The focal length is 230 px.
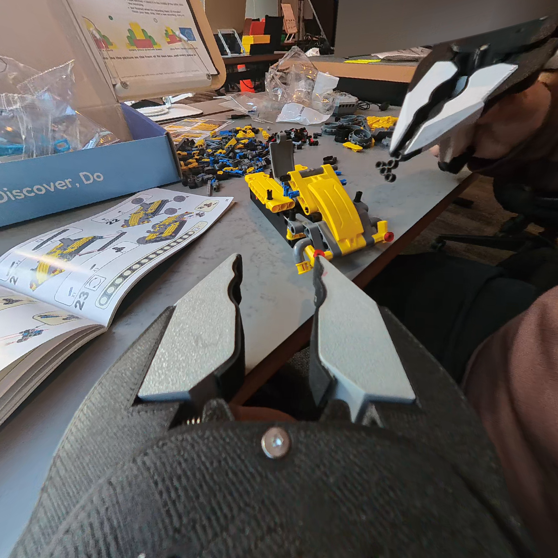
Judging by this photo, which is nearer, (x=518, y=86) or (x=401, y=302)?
(x=518, y=86)

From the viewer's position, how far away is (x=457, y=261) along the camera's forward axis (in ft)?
1.04

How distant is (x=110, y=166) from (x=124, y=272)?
0.542 feet

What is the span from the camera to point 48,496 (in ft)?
0.15

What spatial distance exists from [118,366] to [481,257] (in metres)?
1.57

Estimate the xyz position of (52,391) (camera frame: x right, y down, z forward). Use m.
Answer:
(-0.124, 0.061, 0.128)

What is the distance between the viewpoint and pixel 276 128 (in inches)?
19.69

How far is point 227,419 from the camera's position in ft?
0.19

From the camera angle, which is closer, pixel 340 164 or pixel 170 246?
pixel 170 246

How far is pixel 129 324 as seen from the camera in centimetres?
15.8

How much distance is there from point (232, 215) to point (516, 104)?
29.1cm

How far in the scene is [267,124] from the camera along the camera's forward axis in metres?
0.52

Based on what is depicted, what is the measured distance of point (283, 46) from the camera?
420.8 cm

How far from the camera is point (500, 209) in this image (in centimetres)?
149.8

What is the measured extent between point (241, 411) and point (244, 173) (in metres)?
0.31

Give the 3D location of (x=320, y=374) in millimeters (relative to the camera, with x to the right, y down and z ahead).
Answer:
(13, 29, 71)
